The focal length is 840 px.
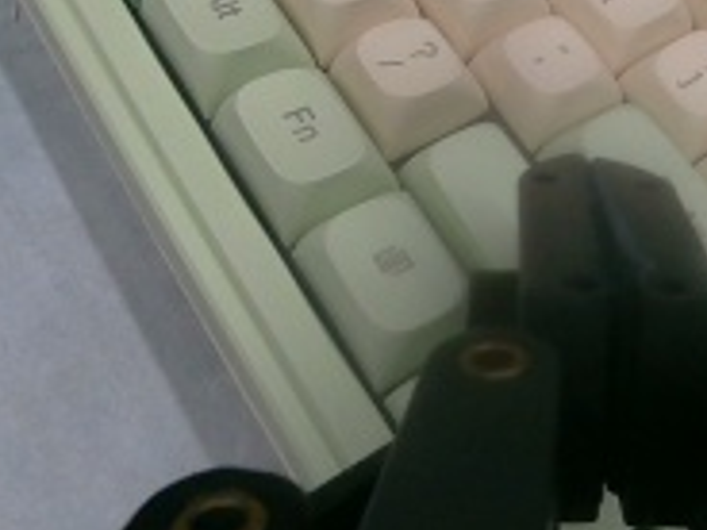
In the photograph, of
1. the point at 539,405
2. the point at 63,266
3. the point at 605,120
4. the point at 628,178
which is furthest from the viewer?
the point at 63,266

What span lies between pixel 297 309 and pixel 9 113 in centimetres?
6.8

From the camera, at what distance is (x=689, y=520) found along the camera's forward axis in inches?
2.96

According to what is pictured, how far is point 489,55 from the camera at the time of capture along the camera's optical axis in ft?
0.397

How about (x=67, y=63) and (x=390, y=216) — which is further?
(x=67, y=63)

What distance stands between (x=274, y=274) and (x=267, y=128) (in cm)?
1.9

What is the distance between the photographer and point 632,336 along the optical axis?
0.239 ft

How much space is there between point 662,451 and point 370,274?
4.4cm

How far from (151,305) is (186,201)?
2.2 cm

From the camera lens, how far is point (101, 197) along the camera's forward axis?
0.142m

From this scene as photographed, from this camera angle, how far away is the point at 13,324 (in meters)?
0.133

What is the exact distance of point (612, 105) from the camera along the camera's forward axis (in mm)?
118

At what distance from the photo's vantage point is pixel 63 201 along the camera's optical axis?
14.1 cm

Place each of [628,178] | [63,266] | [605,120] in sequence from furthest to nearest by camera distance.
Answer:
[63,266], [605,120], [628,178]

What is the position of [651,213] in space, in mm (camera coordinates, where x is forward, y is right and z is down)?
(83, 31, -5)

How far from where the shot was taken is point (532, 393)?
6.7 centimetres

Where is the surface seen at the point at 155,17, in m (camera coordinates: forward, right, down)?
(0.127, -0.028, -0.036)

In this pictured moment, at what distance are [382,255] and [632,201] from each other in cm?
3.4

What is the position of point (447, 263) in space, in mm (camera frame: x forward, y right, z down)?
(107, 12, 0)

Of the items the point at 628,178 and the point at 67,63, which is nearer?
the point at 628,178

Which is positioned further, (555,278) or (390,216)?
(390,216)

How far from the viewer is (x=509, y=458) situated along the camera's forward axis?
2.38 inches
